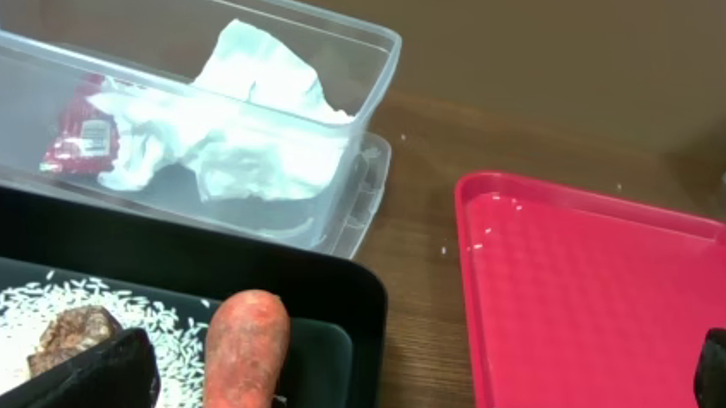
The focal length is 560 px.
* **forward gap from the jaw tips along the tool axis to the carrot at [249, 324]:** 12.3 cm
* **the carrot at [249, 324] sideways distance from gripper:** left: 8.2 cm
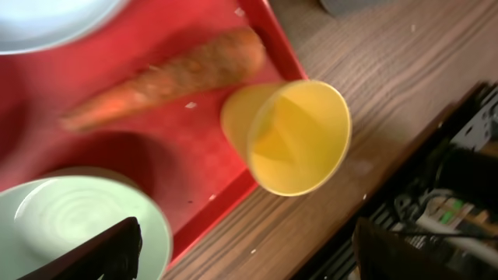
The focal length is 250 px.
* **forward gap from the jaw tips along the tool axis to the carrot at [223, 61]:** 10.9 cm
* **the carrot at [223, 61] sideways distance from gripper:** left: 1.7 cm
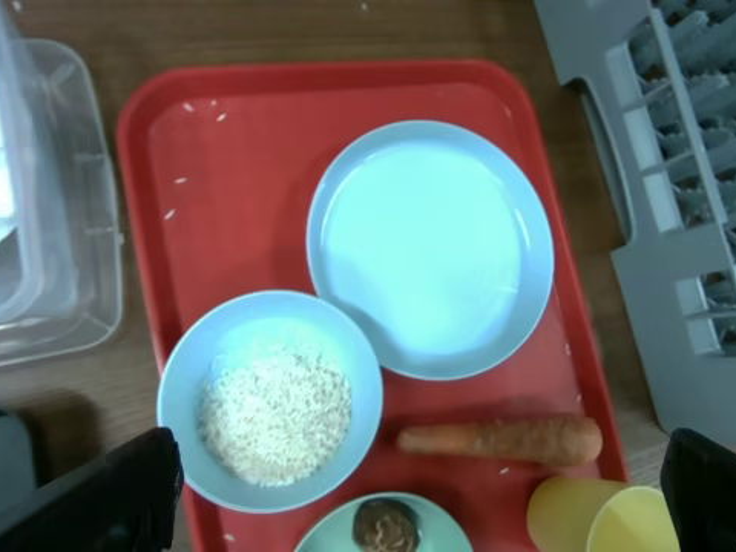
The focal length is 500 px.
* **forward gap from the jaw tips along the tool axis to the bowl at [269, 316]:** 18.9 cm
* **the carrot at [558, 439] sideways distance from gripper:** right: 9.2 cm
